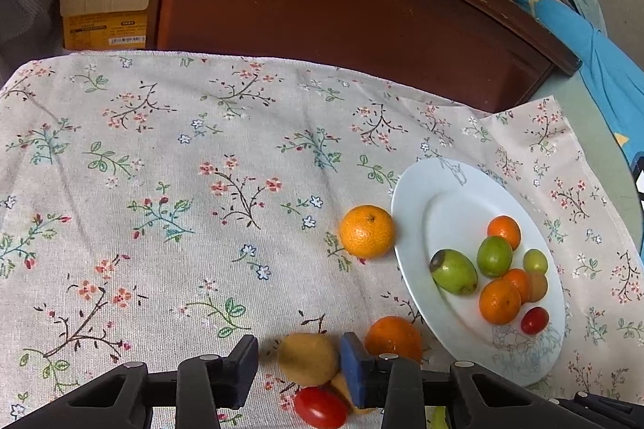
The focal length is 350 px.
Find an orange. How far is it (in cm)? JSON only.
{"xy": [393, 338], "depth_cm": 17.3}
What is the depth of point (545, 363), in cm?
21.9
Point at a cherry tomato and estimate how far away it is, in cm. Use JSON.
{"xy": [319, 409], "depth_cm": 15.2}
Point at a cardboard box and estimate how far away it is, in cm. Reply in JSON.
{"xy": [104, 7], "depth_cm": 28.2}
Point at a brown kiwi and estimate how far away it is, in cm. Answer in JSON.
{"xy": [307, 358], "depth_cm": 16.2}
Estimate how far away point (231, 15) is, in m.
0.24
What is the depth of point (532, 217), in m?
0.32
